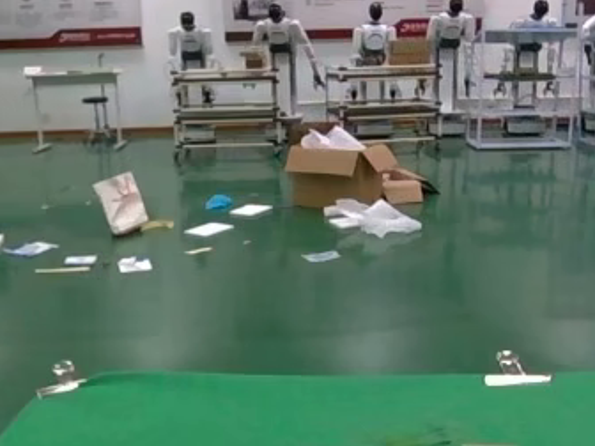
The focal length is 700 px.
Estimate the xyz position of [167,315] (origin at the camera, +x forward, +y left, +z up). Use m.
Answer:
(2.769, 0.517, -0.369)

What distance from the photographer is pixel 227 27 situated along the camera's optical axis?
5943 millimetres

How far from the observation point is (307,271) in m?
3.191

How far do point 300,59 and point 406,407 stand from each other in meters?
4.967

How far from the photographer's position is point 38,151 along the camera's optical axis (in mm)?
6054

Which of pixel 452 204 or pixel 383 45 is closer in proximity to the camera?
pixel 452 204

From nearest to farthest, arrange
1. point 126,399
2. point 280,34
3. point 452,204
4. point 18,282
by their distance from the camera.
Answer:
point 126,399 < point 18,282 < point 452,204 < point 280,34

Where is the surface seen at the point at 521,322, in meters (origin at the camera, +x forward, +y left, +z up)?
(2.632, -0.849, -0.379)

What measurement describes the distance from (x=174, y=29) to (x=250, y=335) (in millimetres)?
3965

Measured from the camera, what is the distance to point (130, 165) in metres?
5.560

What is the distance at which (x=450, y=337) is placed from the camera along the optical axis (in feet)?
8.295

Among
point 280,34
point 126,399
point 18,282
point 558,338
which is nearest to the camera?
point 126,399

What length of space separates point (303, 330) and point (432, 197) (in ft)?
6.709

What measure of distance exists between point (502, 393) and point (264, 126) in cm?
492.3

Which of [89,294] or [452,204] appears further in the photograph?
[452,204]

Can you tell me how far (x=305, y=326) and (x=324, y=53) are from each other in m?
3.818

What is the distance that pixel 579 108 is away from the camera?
566.3 cm

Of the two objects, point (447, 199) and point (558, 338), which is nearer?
point (558, 338)

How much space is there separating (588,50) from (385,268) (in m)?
3.209

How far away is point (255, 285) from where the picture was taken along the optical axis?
9.887 ft

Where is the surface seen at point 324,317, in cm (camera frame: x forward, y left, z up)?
(269.3, -10.7, -36.5)

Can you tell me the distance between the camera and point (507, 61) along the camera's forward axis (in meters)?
5.687

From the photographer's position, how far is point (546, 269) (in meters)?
3.166
